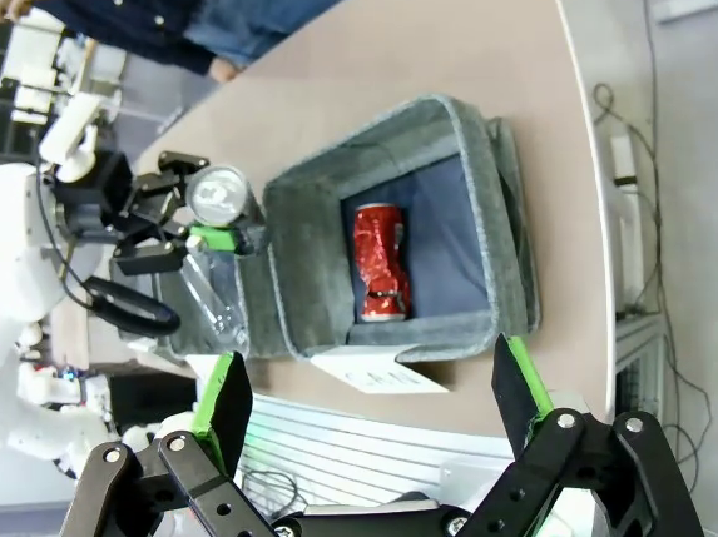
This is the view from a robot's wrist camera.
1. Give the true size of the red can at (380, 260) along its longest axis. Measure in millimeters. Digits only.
126
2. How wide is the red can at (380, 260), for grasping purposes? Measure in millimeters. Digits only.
50
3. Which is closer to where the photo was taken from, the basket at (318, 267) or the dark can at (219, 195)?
dark can
